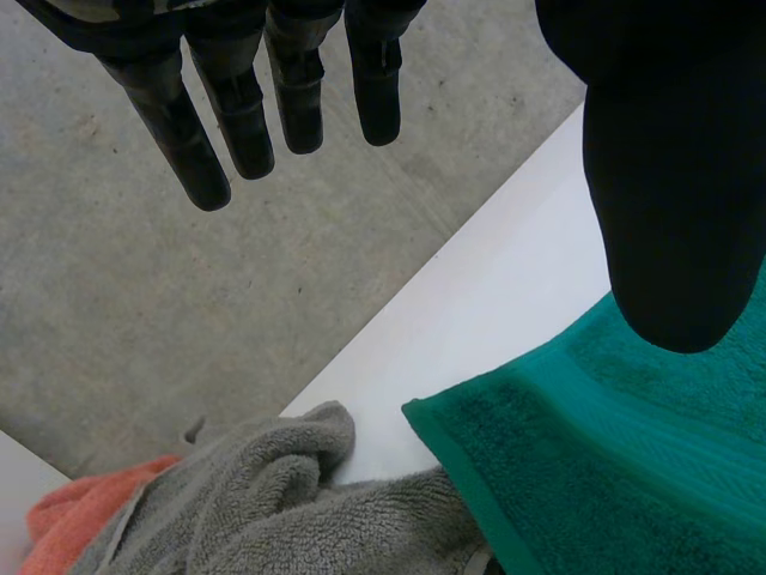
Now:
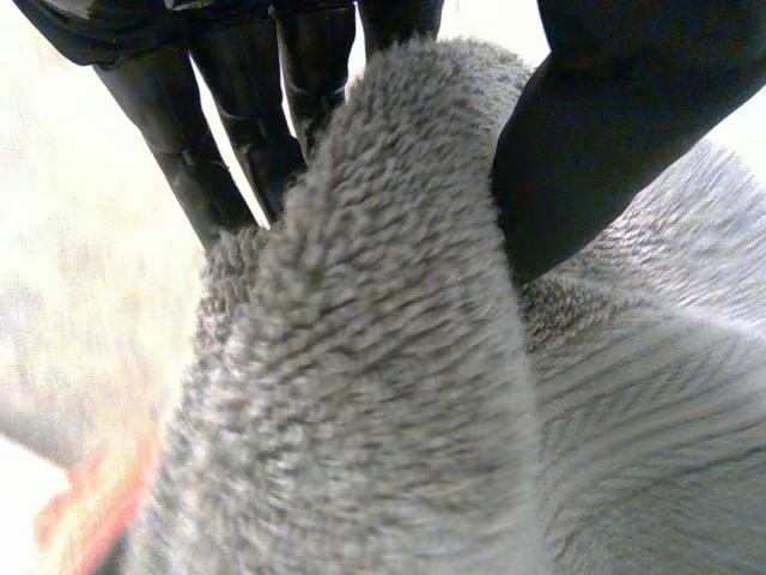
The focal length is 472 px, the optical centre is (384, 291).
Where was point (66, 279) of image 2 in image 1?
[79, 321]
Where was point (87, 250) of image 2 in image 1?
[98, 299]
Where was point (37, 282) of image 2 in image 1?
[56, 321]
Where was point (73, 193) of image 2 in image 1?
[91, 253]
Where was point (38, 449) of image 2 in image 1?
[44, 452]
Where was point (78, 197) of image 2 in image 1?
[95, 256]
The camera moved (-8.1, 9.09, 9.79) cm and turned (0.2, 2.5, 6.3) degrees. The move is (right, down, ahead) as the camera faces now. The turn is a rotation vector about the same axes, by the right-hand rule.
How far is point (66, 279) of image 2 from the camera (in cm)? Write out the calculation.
Match in image 1: (79, 321)
Lens distortion: small
Without the rotation = (79, 321) rotated by (-0.2, -2.5, -6.3) degrees = (54, 359)
Parallax in y = 359 − 279 = 80 px
Pixels from centre = 359 − 291 = 68 px
Depth = (focal length × move down − pixels from centre × move ahead) ÷ parallax = (472 × 9.09 − 68 × 9.79) ÷ 80 = (4290.48 − 665.72) ÷ 80 = 3624.76 ÷ 80 = 45.3 cm
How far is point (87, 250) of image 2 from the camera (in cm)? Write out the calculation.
Match in image 1: (98, 299)
Lens distortion: small
Without the rotation = (98, 299) rotated by (-0.2, -2.5, -6.3) degrees = (72, 334)
Parallax in y = 334 − 250 = 84 px
Pixels from centre = 334 − 291 = 43 px
Depth = (focal length × move down − pixels from centre × move ahead) ÷ parallax = (472 × 9.09 − 43 × 9.79) ÷ 84 = (4290.48 − 420.97) ÷ 84 = 3869.51 ÷ 84 = 46.1 cm
